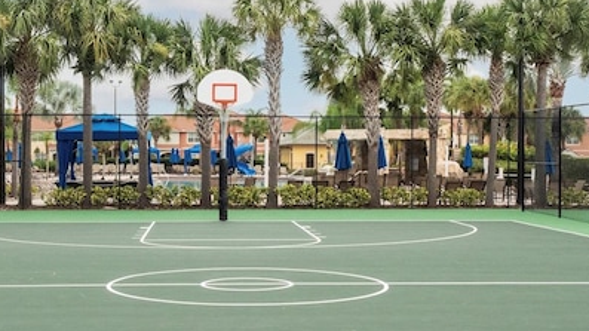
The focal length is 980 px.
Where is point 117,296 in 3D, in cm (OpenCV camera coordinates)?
(-199, 147, 1096)

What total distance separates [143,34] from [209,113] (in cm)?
282

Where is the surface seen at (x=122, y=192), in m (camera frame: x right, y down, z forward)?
(-4.70, 0.73, 26.64)

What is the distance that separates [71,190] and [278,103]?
6199mm

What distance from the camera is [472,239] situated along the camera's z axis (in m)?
18.4

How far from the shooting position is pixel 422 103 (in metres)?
53.3

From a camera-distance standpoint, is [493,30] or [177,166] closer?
[493,30]

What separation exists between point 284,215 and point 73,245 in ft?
28.8

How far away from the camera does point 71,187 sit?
27.4 m

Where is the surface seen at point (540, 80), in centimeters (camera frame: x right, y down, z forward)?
(684, -235, 2784)

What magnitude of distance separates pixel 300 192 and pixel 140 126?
4759 mm

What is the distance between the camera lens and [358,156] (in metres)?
38.0

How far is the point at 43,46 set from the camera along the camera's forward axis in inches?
1016

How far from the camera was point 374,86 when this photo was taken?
27.6 m

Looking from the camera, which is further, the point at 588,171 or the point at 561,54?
the point at 588,171

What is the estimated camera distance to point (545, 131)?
26.9 metres

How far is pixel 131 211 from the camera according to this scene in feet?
84.8

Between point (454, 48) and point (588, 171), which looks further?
point (588, 171)

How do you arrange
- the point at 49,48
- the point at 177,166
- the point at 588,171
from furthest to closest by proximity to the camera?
the point at 177,166, the point at 588,171, the point at 49,48

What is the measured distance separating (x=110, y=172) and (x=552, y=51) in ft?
102

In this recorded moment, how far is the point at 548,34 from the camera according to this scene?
27.3m

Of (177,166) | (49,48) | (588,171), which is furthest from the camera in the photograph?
(177,166)

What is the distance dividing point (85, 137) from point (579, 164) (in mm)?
19183
